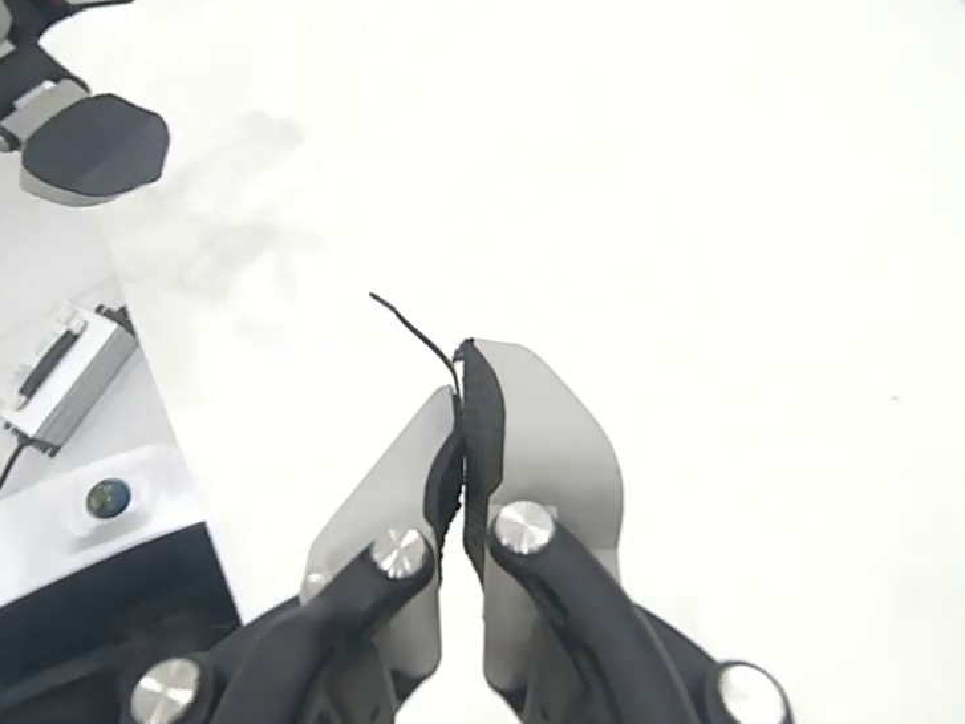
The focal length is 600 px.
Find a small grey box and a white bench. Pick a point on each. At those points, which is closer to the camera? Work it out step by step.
Small grey box: at (57, 379), depth: about 87.3 cm
White bench: at (742, 189), depth: about 36.0 cm
Compare the depths: 36.0 < 87.3
Answer: white bench
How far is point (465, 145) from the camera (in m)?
0.39
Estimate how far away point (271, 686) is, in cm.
6.6
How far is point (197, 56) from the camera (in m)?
0.44
